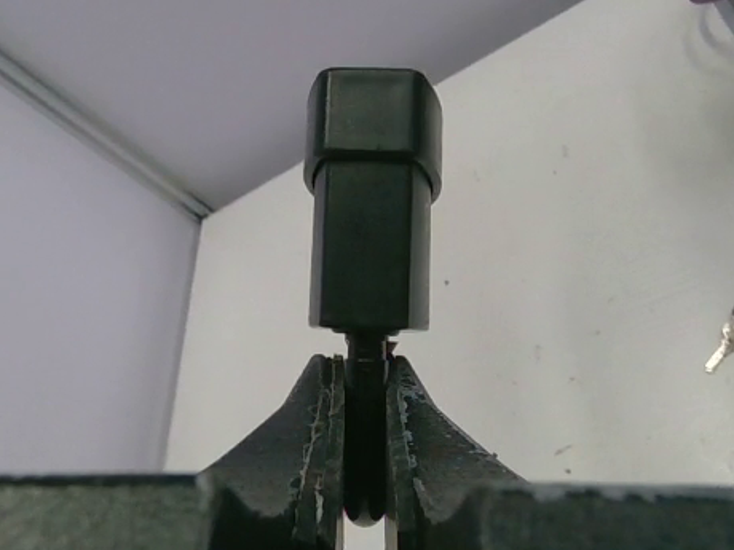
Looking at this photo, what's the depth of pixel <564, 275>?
0.540 meters
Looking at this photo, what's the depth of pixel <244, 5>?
0.749 meters
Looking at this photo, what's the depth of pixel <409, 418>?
0.100 meters
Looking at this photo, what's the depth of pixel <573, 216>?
0.564 meters
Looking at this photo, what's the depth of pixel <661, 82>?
0.581 meters
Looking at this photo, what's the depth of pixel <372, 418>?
0.120 meters
